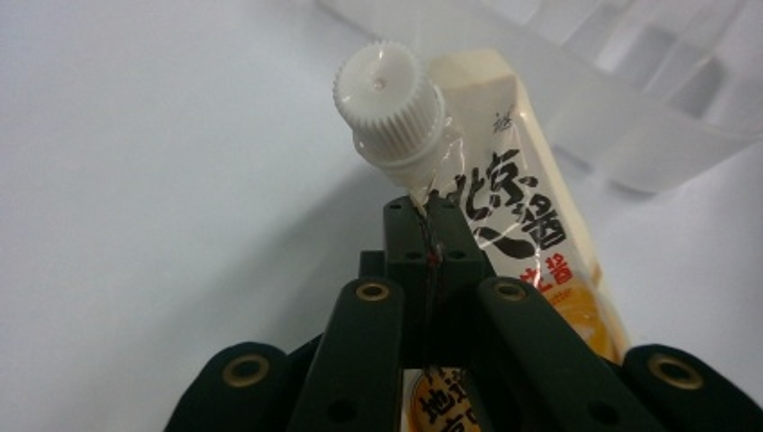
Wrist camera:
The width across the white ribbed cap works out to 0.020 metres.
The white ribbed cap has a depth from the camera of 0.084 metres.
